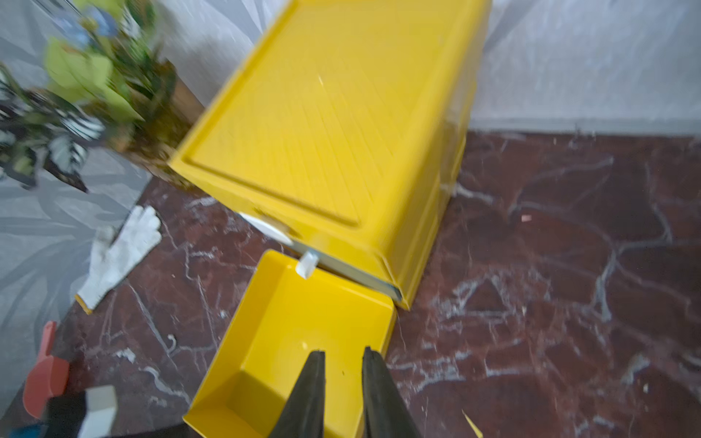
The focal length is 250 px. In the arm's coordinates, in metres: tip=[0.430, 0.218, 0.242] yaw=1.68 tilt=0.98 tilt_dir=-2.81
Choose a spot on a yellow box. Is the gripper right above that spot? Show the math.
Yellow box: pixel (325, 145)
Where the gripper would land: (404, 359)
Error right in the picture ≈ -0.016 m
Error up in the picture ≈ 0.113 m
Picture right, in the arm's axes = (cos(yaw), sin(yaw)) = (cos(1.68), sin(1.68)) = (-0.109, 0.994)
Picture up, in the arm's axes = (-sin(yaw), cos(yaw)) = (-0.994, -0.109)
Move = error right * picture right + error up * picture up = -0.016 * (-0.109, 0.994) + 0.113 * (-0.994, -0.109) = (-0.111, -0.028) m
Goal = tip + move = (0.430, 0.218) + (-0.111, -0.028) = (0.319, 0.190) m
Length of the move = sqrt((-0.111)^2 + (-0.028)^2) = 0.114 m
Lined up (within 0.02 m)? 0.114 >= 0.02, so no
